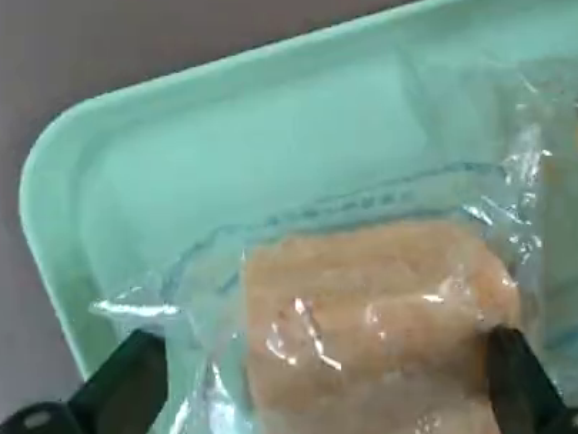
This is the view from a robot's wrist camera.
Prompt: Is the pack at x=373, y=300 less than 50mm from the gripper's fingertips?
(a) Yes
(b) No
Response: (a)

